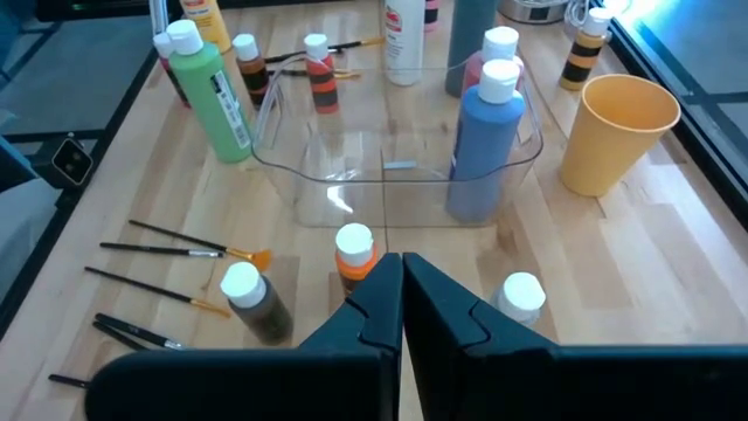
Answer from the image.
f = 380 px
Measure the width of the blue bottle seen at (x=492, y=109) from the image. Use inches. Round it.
Around 2 in across.
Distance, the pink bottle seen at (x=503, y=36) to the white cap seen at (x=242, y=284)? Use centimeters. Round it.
About 28 cm, straight-line.
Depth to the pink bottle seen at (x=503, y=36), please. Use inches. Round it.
It's 12 in away.
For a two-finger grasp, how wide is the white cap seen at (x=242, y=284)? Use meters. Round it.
0.03 m wide.
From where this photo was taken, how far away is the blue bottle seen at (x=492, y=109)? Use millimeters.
287 mm.
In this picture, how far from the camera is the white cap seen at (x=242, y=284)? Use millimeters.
262 mm.
